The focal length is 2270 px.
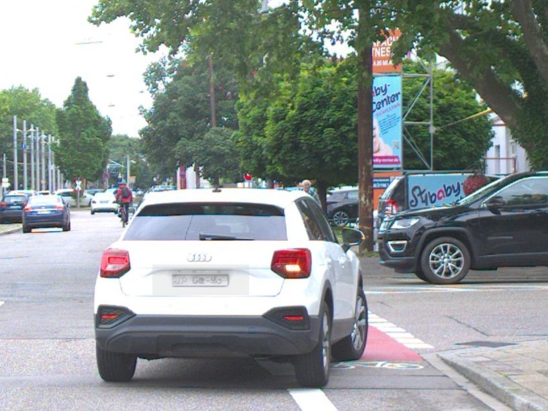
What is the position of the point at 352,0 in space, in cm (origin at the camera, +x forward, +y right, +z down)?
(3778, 129, -338)

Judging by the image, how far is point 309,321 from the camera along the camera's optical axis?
1652 centimetres

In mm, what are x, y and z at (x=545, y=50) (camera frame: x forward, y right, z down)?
(40239, 4743, -2691)

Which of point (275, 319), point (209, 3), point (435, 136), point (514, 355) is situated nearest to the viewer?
point (275, 319)

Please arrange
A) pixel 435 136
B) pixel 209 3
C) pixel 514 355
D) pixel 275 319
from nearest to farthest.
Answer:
pixel 275 319 < pixel 514 355 < pixel 209 3 < pixel 435 136

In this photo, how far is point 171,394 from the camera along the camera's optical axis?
17119mm

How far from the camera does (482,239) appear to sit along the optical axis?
32874mm

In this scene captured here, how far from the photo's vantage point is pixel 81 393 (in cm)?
1705

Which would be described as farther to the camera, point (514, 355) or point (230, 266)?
point (514, 355)

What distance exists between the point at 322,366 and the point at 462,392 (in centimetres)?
130

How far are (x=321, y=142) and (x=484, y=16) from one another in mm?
23418

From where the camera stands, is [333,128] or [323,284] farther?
[333,128]

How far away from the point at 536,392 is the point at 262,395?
202 centimetres

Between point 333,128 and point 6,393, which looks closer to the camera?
point 6,393

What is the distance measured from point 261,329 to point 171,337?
26.3 inches

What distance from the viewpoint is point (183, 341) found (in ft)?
54.6

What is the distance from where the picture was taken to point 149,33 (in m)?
45.9

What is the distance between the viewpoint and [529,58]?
40.3 meters

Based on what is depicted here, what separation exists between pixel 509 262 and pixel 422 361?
41.6ft

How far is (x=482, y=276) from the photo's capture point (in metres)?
32.7

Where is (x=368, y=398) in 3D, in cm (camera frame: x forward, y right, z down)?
(1703, 70, 143)

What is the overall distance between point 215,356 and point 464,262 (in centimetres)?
1631

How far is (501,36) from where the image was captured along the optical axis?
3847 cm
